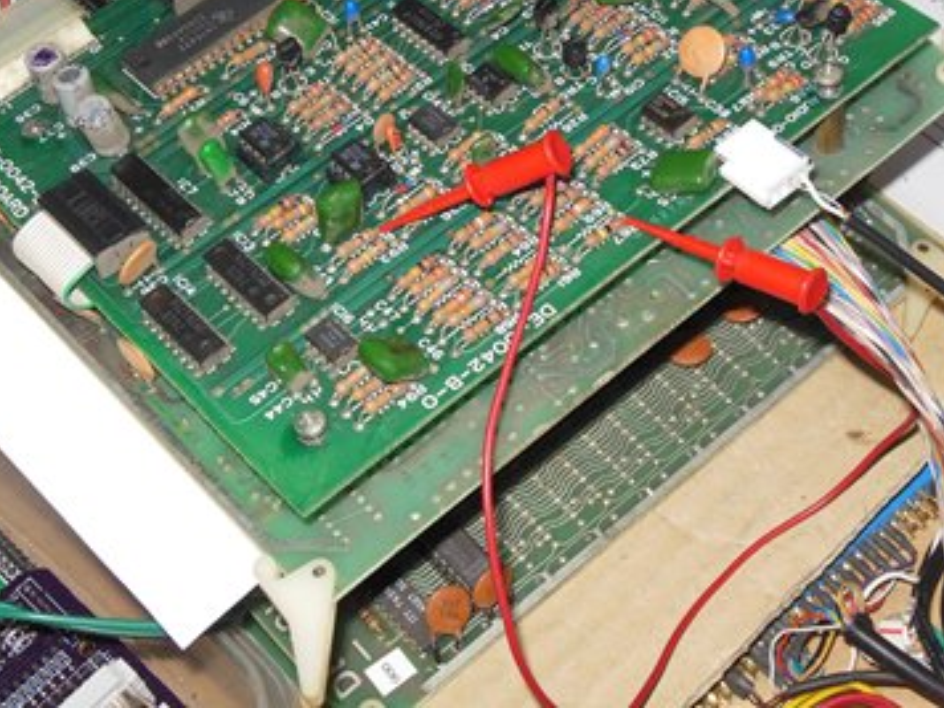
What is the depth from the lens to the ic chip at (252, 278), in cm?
32.9
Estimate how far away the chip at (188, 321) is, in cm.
32.4
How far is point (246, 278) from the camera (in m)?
0.327
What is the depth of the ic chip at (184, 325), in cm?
32.4
